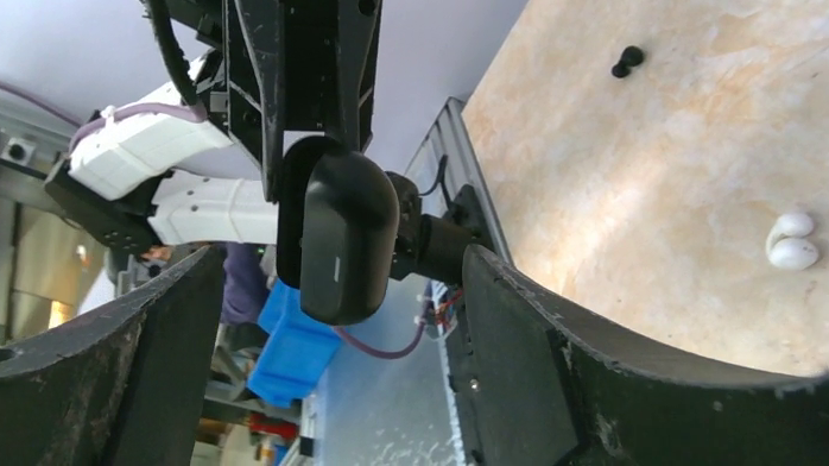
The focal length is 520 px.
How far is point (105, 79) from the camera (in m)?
0.765
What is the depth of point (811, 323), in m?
0.231
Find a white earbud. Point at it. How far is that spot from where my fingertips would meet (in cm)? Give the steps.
Where the fingertips would meet: at (344, 255), depth ~ 14.9 cm
White earbud: at (792, 252), depth ~ 23.6 cm
Ahead = object depth - fingertip depth = 23.6 - 14.9 = 8.7 cm
Right of the fingertips ~ 20.6 cm
Down from the fingertips ~ 1.1 cm
Straight-line distance = sqrt(ahead**2 + right**2 + down**2) = sqrt(8.7**2 + 20.6**2 + 1.1**2) = 22.4 cm
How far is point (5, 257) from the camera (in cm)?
413.6
